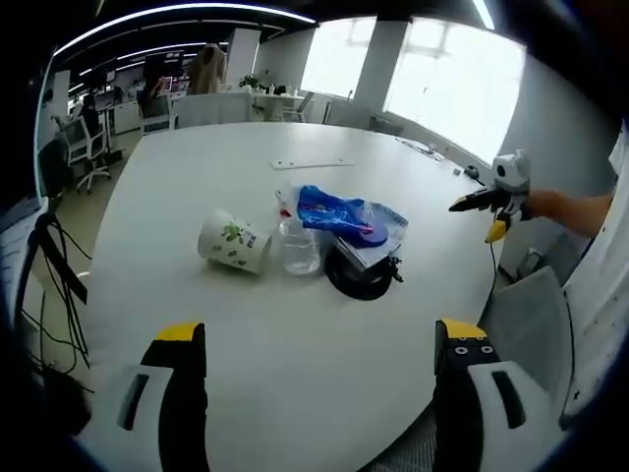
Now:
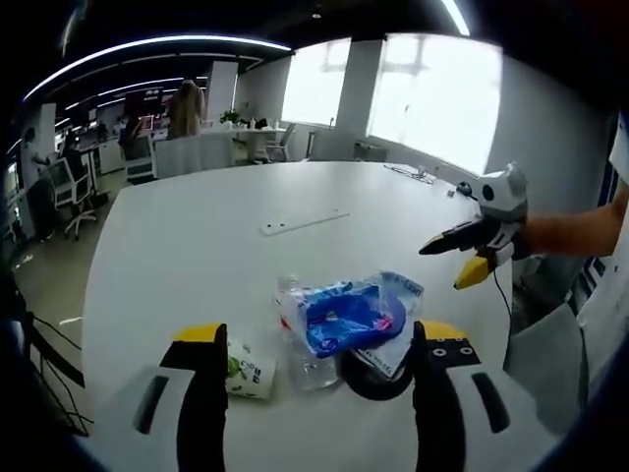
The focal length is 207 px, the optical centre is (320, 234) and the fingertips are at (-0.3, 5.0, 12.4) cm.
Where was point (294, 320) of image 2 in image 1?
[290, 200]
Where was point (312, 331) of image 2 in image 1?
[302, 212]
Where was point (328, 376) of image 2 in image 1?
[312, 255]
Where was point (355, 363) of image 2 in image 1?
[337, 259]
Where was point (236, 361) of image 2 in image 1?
[237, 228]
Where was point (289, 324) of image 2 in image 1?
[286, 208]
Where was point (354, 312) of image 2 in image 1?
[340, 213]
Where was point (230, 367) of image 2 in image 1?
[232, 231]
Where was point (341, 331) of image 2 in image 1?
[326, 218]
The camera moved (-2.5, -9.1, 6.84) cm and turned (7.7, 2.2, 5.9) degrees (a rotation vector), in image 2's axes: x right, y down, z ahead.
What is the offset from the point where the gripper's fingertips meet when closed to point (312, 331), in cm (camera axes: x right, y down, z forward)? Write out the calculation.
Same point in image 1: (302, 212)
Lens distortion: too large to triangulate
Depth ≈ 20.0 cm
Right of the camera ≈ -0.8 cm
Down from the camera ≈ 10.2 cm
Offset = (right, down, depth) - fingertips = (-0.8, 10.2, 20.0) - (-0.3, 5.0, 12.4) = (-0.5, 5.2, 7.6) cm
Between the fingers? no
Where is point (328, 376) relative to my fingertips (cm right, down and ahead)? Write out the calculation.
Same point in image 1: (312, 255)
Lens distortion: too large to triangulate
Depth ≈ 19.9 cm
Right of the camera ≈ 1.0 cm
Down from the camera ≈ 16.5 cm
Offset = (right, down, depth) - fingertips = (1.0, 16.5, 19.9) - (-0.3, 5.0, 12.4) = (1.3, 11.5, 7.5) cm
Between the fingers? no
